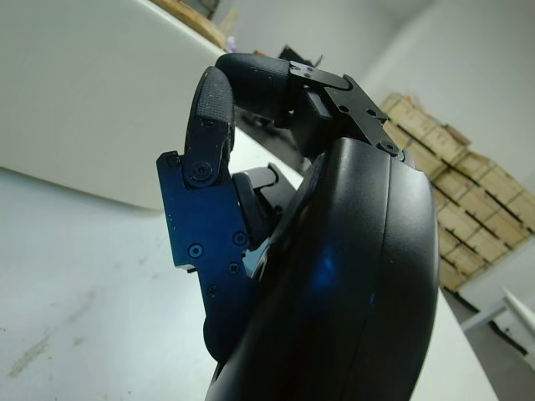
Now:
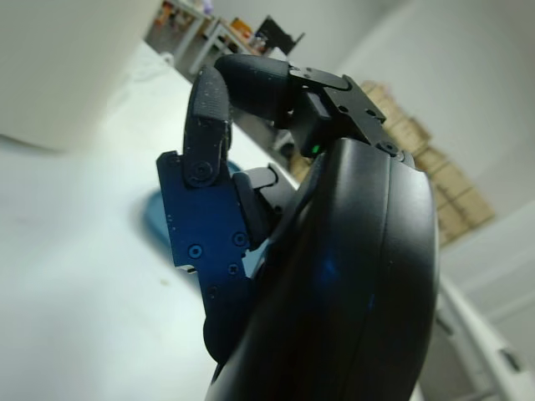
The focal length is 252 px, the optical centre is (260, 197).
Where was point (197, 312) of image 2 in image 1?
hidden
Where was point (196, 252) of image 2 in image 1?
on the gripper
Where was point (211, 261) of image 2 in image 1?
on the gripper
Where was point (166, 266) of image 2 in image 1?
hidden
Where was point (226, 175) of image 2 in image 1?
on the gripper
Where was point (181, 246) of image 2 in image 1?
on the gripper
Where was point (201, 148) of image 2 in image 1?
on the gripper
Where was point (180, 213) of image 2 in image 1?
on the gripper
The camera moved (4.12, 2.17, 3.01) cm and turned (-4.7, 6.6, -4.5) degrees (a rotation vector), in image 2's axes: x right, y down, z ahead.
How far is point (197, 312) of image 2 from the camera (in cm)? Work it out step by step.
Same point in image 1: hidden, so can't triangulate
Depth by eye ~ 21.9 cm
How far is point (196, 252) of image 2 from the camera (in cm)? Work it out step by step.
Same point in image 1: it moves with the camera, so can't triangulate
Depth by eye ~ 7.2 cm
